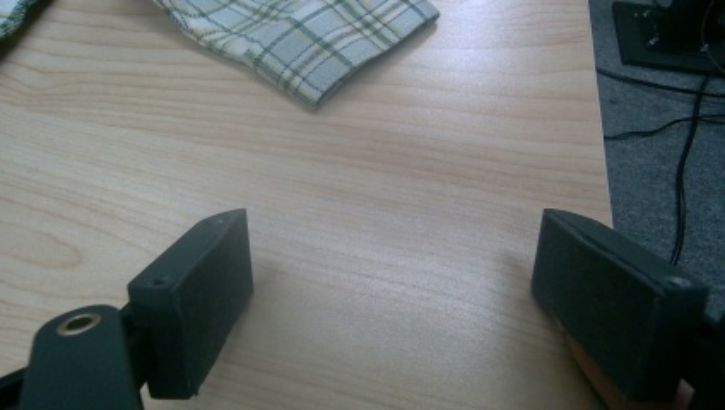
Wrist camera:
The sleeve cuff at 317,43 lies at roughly 5.5 inches from the camera.
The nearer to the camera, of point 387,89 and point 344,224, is point 344,224.
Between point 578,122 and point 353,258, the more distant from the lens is point 578,122.
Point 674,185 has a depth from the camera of 35.4 inches.
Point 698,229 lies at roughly 33.1 inches from the camera.
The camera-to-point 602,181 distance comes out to 4.7 inches.
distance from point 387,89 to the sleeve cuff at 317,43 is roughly 1.2 inches
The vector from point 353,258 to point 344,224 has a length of 0.4 inches.
